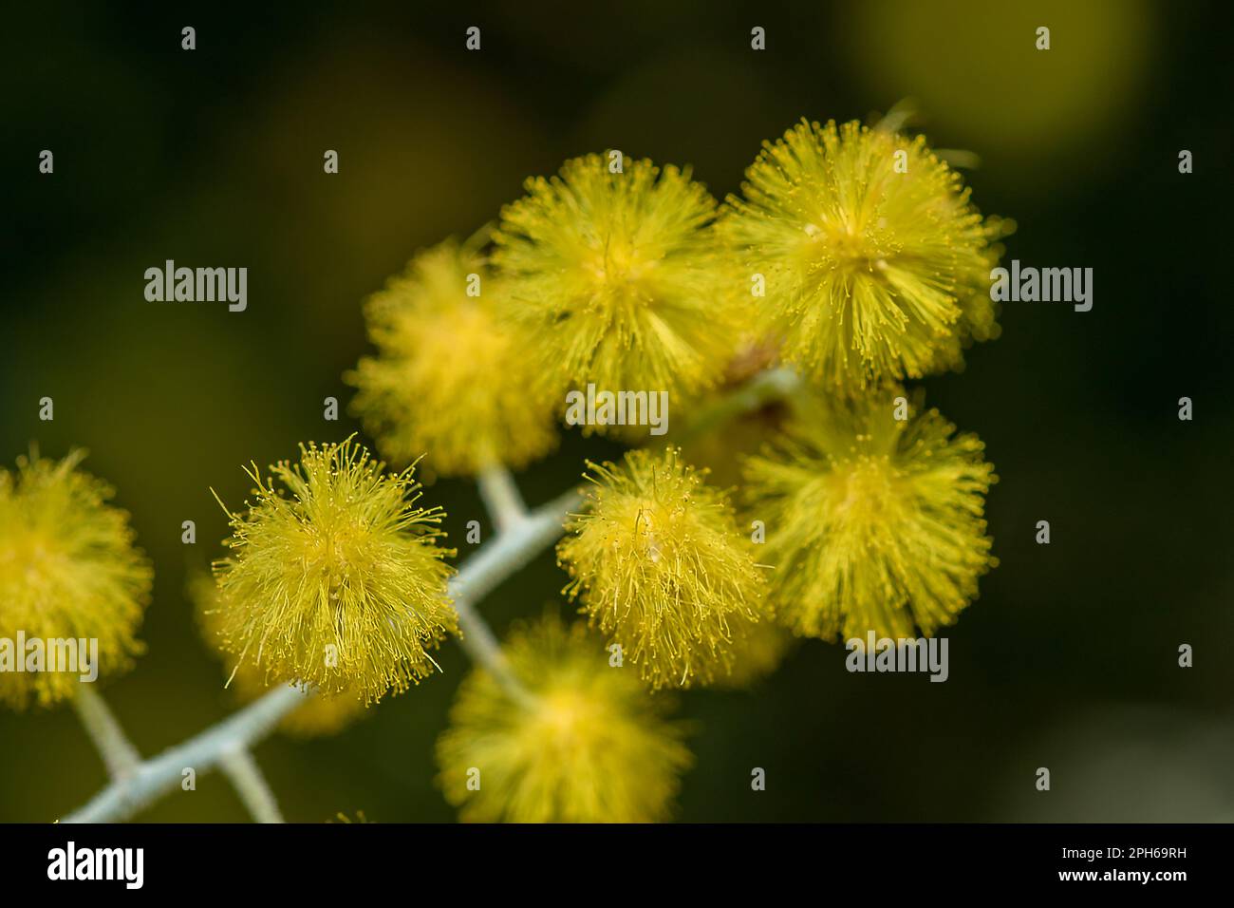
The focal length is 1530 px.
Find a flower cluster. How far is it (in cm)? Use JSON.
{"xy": [645, 522], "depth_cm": 6.3}
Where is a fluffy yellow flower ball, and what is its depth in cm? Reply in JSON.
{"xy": [863, 255], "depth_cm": 6.4}
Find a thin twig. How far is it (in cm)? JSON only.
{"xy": [105, 732], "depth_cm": 7.1}
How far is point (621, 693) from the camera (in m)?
0.08
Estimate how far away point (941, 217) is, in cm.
6.5
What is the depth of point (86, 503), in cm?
7.3
